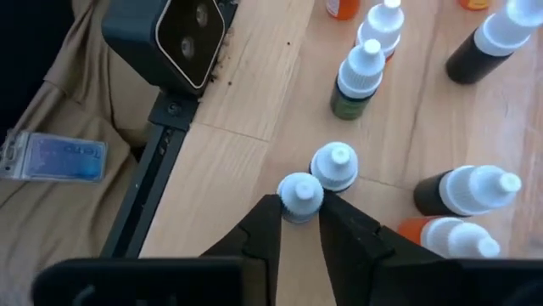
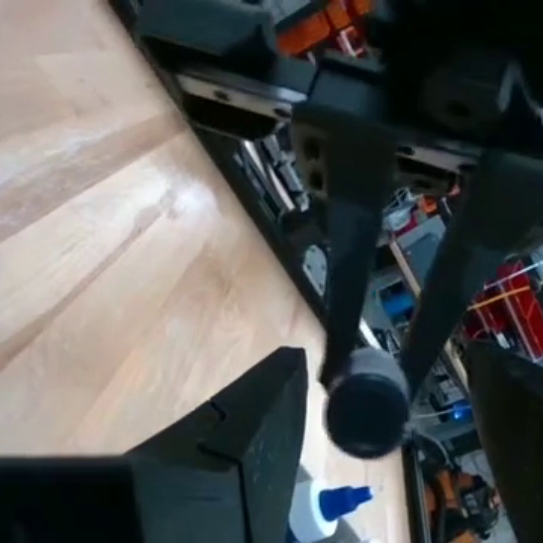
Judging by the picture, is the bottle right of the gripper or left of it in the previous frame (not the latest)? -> Right.
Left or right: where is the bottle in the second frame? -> Right.
